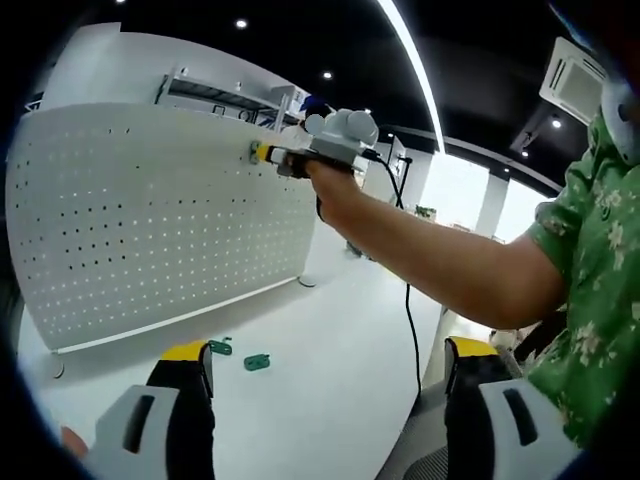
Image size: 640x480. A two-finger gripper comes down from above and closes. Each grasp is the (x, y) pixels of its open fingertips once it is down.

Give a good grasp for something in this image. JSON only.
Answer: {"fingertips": [[247, 353], [256, 374]]}

